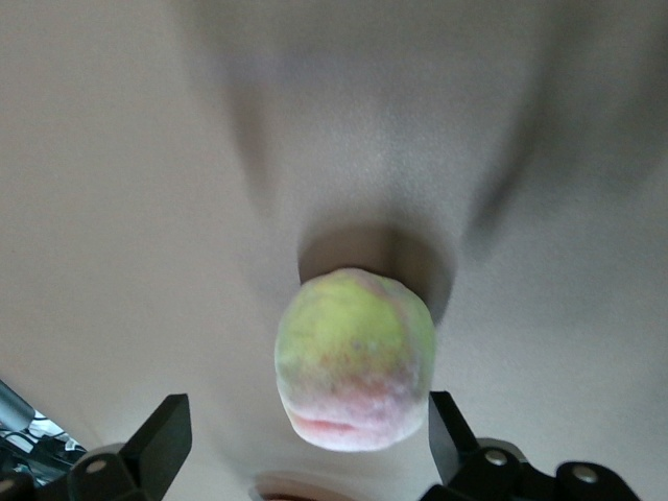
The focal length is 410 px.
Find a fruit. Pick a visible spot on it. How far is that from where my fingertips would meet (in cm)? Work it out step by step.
Where the fingertips would meet: pixel (309, 399), depth ≈ 16.4 cm
Fruit: pixel (356, 341), depth ≈ 15.0 cm
Ahead = object depth - fingertip depth = 15.0 - 16.4 = -1.4 cm
Right of the fingertips ≈ 1.8 cm
Down from the fingertips ≈ -2.7 cm
Total distance = sqrt(ahead^2 + right^2 + down^2) = sqrt((-1.4)^2 + 1.8^2 + (-2.7)^2) = 3.5 cm
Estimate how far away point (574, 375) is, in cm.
20.4
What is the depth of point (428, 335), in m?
0.168
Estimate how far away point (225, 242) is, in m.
0.199
